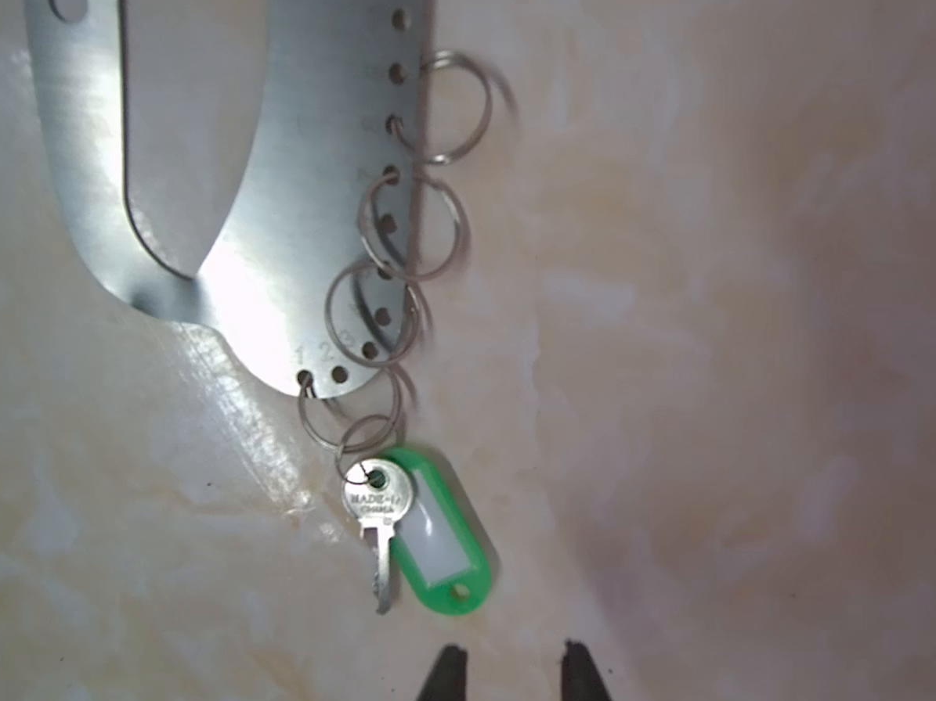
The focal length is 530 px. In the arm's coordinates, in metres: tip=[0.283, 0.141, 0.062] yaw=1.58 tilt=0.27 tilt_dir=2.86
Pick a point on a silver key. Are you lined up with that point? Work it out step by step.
Silver key: pixel (377, 488)
Going straight down, the gripper lands at: (490, 528)
Gap right in the image: about -0.030 m
Gap up in the image: about 0.013 m
Image right, in the arm's axes = (cos(yaw), sin(yaw)) = (cos(1.58), sin(1.58)) = (-0.009, 1.000)
Image up, in the arm's axes = (-sin(yaw), cos(yaw)) = (-1.000, -0.009)
Move = gap right * image right + gap up * image up = -0.030 * (-0.009, 1.000) + 0.013 * (-1.000, -0.009) = (-0.013, -0.030) m
Goal = tip + move = (0.283, 0.141) + (-0.013, -0.030) = (0.270, 0.111) m
Distance to move = sqrt((-0.013)^2 + (-0.030)^2) = 0.033 m
Lined up (within 0.02 m)? 0.033 >= 0.02, so no
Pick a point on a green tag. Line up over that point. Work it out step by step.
Green tag: pixel (435, 547)
Going straight down, the gripper lands at: (490, 528)
Gap right in the image: about -0.016 m
Gap up in the image: about -0.004 m
Image right, in the arm's axes = (cos(yaw), sin(yaw)) = (cos(1.58), sin(1.58)) = (-0.009, 1.000)
Image up, in the arm's axes = (-sin(yaw), cos(yaw)) = (-1.000, -0.009)
Move = gap right * image right + gap up * image up = -0.016 * (-0.009, 1.000) + (-0.004) * (-1.000, -0.009) = (0.004, -0.016) m
Goal = tip + move = (0.283, 0.141) + (0.004, -0.016) = (0.287, 0.125) m
Distance to move = sqrt(0.004^2 + (-0.016)^2) = 0.016 m
Lined up to begin with (within 0.02 m)? 0.016 < 0.02, so yes
